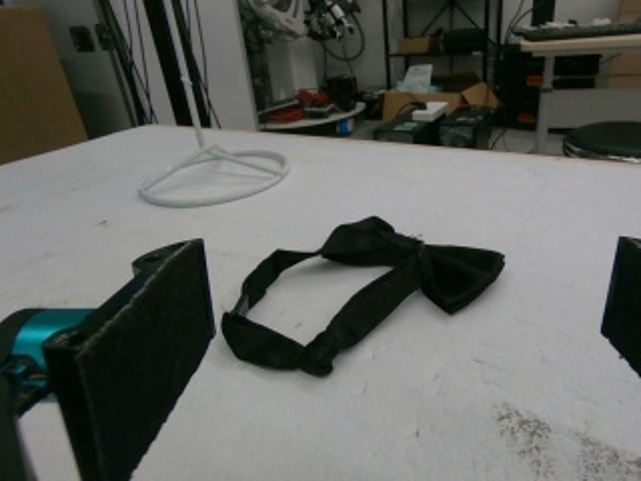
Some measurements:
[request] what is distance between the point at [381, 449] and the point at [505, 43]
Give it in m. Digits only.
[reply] 2.994
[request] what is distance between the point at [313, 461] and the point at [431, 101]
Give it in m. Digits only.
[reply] 2.638
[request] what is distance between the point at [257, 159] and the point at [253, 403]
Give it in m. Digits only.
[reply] 0.332
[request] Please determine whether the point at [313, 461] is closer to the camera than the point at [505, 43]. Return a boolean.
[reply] True
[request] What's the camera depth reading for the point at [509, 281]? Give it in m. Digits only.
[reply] 0.221
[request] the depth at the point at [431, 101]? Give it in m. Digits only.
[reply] 2.536
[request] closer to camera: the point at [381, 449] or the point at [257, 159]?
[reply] point at [381, 449]
